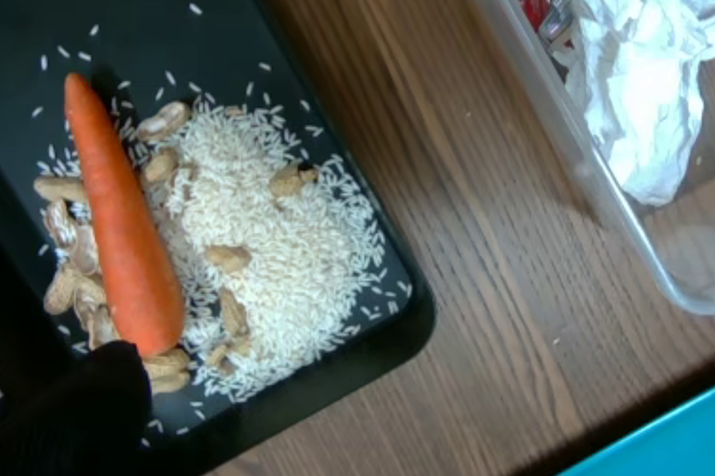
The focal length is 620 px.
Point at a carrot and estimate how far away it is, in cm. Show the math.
Location: (133, 260)
Opposite edges: (78, 74), (161, 352)
Apparent size = sqrt((161 - 78)**2 + (352 - 74)**2) = 290 px
True size ~ 13.6 cm
Depth = focal length * true size / apparent size = 620 * 13.6 / 290 = 29.1 cm
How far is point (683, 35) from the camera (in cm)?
26.5
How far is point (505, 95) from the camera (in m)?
0.315
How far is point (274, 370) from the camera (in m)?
0.310
